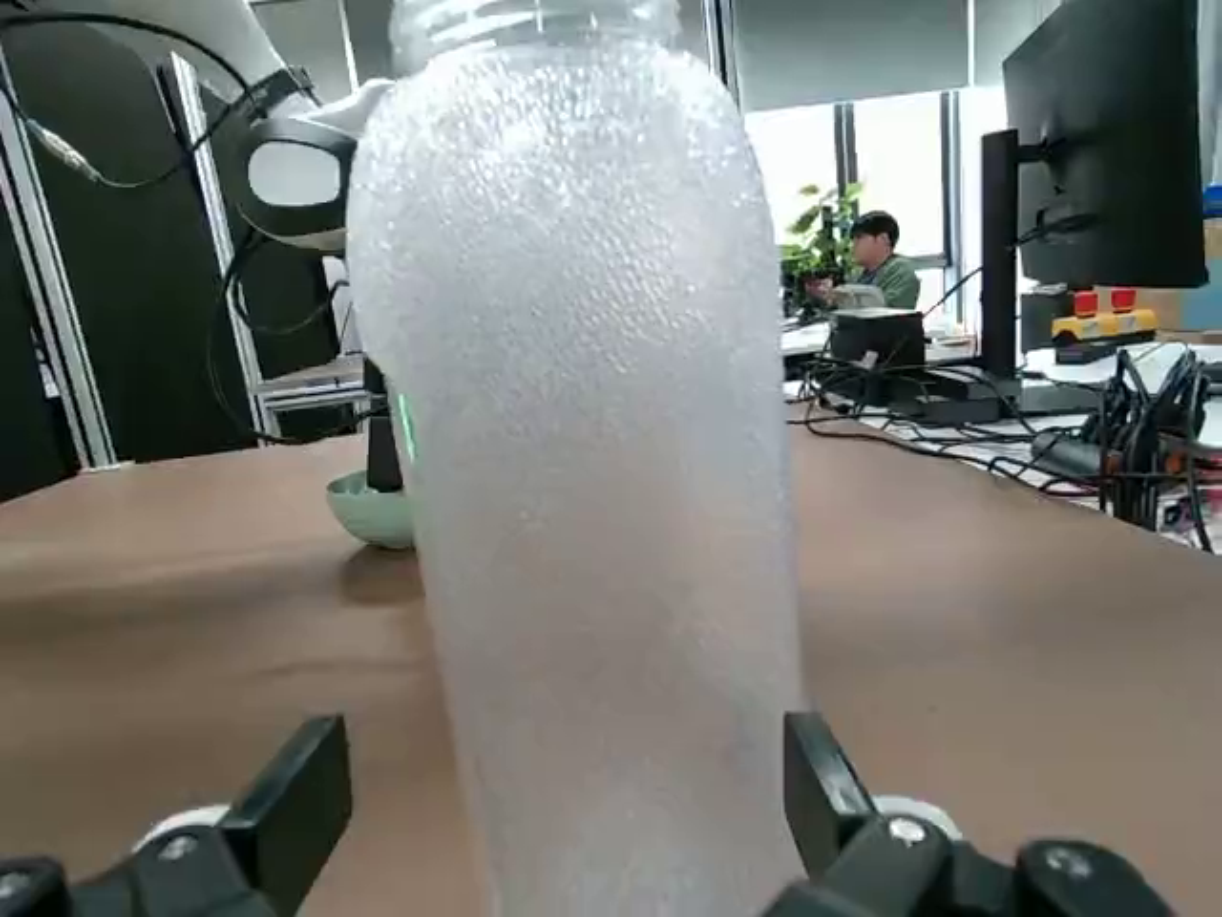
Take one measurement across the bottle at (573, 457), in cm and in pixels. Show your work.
Real size ≈ 7.3 cm
Edges: (411, 467), (787, 445)
Apparent size = √((787 − 411)² + (467 − 445)²) = 377 px
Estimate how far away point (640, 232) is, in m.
0.124
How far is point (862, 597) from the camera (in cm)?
43.3
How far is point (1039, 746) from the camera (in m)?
0.283
